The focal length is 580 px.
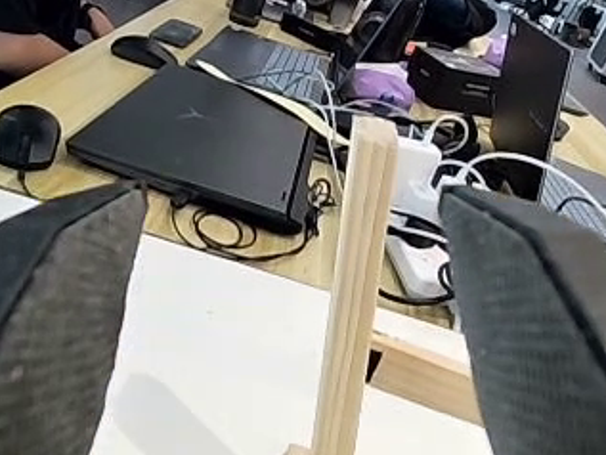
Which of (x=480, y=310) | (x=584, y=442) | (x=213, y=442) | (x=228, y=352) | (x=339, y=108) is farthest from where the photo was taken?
(x=339, y=108)

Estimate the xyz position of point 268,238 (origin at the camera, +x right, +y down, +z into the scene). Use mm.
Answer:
(-36, 10, 597)

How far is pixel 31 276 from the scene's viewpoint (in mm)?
67

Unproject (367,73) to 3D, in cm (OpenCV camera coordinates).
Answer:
(12.1, -29.0, 106.5)

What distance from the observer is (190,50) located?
105.0 cm

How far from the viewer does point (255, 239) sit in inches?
23.08

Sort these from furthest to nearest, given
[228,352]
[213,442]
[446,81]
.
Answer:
[446,81] → [228,352] → [213,442]

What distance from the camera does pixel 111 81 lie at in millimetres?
813

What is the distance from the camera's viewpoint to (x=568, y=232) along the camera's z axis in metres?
0.075

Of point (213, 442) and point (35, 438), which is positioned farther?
point (213, 442)

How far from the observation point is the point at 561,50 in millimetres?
782

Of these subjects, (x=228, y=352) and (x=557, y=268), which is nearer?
(x=557, y=268)

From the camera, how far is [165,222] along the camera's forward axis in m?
0.562

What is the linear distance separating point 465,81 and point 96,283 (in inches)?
49.05

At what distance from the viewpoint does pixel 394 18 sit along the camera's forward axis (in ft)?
3.697

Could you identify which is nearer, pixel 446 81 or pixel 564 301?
pixel 564 301

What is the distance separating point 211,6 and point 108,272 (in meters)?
1.418

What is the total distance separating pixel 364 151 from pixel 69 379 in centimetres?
17.1

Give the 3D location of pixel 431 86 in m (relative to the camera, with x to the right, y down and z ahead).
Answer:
(0.278, -0.308, 1.242)

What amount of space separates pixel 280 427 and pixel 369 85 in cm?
77.8

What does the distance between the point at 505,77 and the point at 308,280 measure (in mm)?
712

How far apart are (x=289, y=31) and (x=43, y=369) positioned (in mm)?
1437

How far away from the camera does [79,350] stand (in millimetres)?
77
